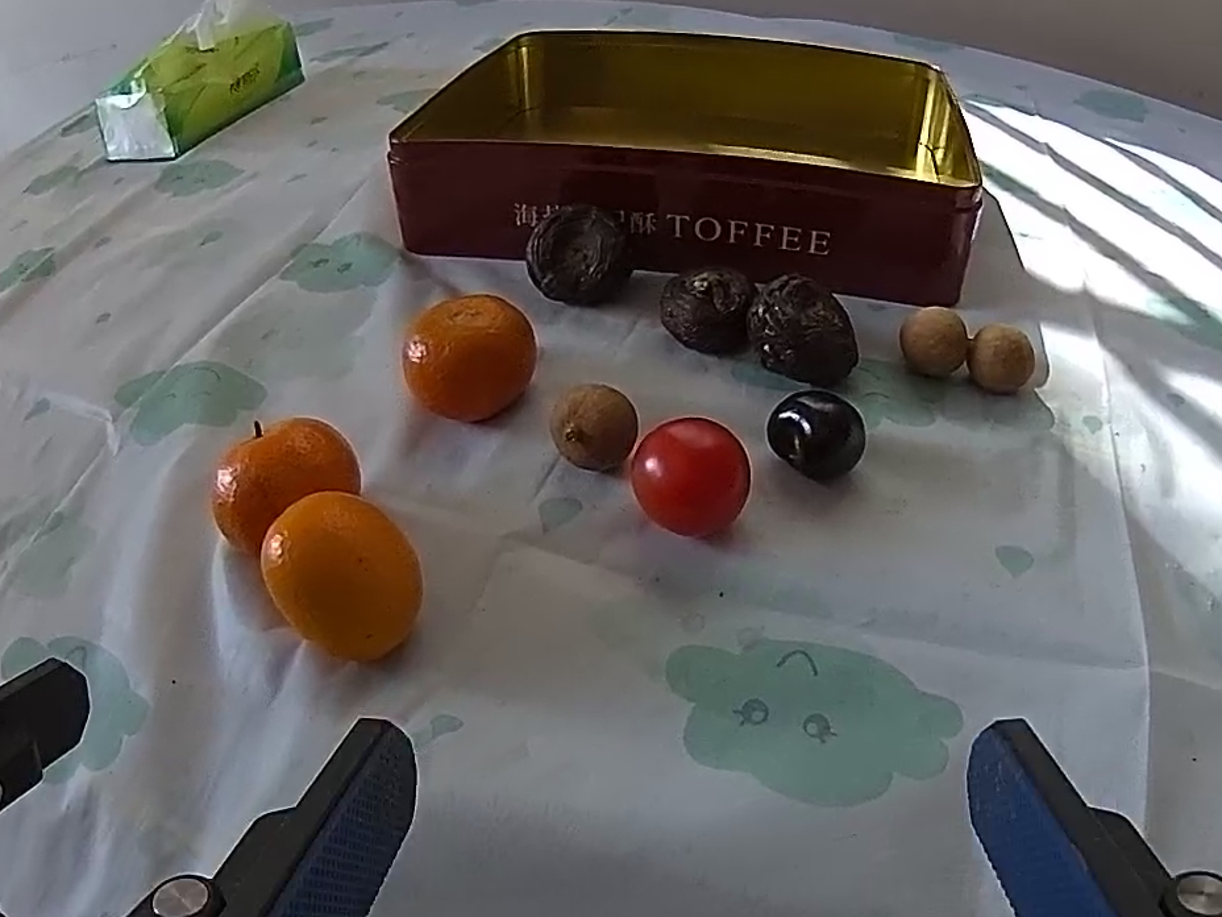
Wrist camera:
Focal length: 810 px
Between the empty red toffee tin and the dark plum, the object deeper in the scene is the empty red toffee tin.
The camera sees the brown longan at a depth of 22 centimeters.
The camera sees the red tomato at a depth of 20 centimeters.
